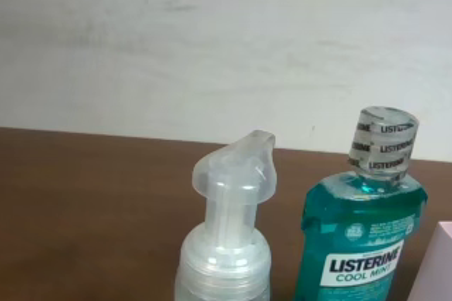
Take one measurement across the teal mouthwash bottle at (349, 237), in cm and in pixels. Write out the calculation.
True size ≈ 6.1 cm
Opposite edges: (303, 223), (400, 253)
Size in pixels = √((400 - 303)² + (253 - 223)²) = 102 px
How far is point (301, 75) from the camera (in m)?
0.583
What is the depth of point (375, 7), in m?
0.546
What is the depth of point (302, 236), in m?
0.449
